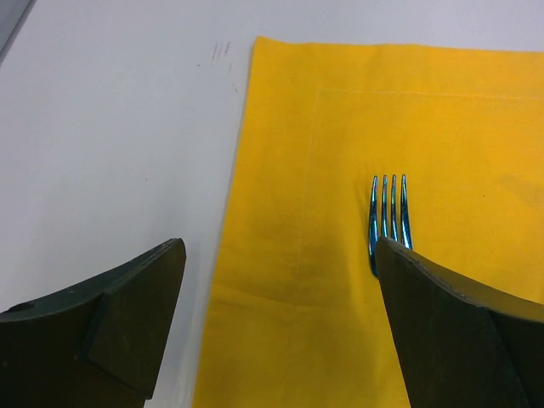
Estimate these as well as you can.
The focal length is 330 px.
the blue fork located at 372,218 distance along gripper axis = 3.5cm
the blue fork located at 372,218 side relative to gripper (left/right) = right
